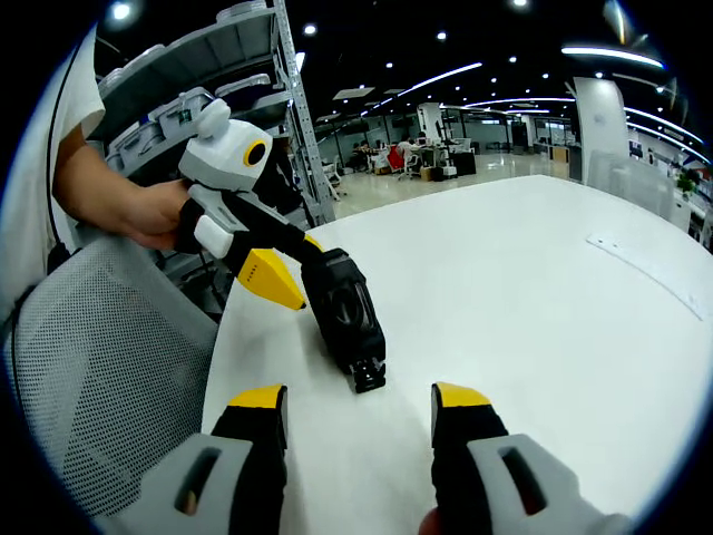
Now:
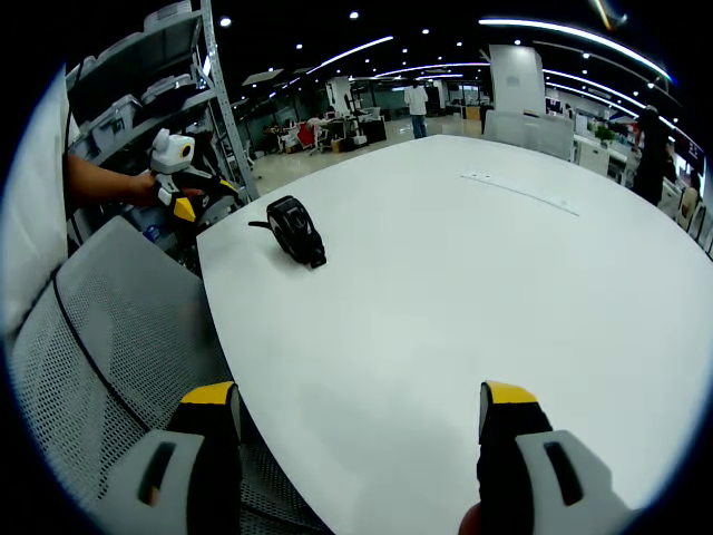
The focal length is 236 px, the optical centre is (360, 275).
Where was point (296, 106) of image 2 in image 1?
[388, 128]
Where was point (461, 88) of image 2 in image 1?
[548, 126]
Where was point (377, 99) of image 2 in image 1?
[467, 130]
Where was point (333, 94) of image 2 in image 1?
[424, 119]
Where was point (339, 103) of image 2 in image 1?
[430, 129]
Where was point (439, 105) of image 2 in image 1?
[527, 142]
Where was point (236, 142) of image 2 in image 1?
[313, 153]
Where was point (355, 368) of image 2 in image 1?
out of view
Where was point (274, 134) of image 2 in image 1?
[364, 153]
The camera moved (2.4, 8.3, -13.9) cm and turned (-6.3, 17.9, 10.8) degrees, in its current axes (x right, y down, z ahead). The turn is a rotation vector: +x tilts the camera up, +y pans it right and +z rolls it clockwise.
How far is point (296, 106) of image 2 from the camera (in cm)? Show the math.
Same point in image 1: (388, 128)
Lens distortion: too large to triangulate
Estimated depth ≈ 499.8 cm
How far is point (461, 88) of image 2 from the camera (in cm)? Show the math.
Same point in image 1: (548, 126)
Lens distortion: too large to triangulate
Estimated depth ≈ 440.6 cm
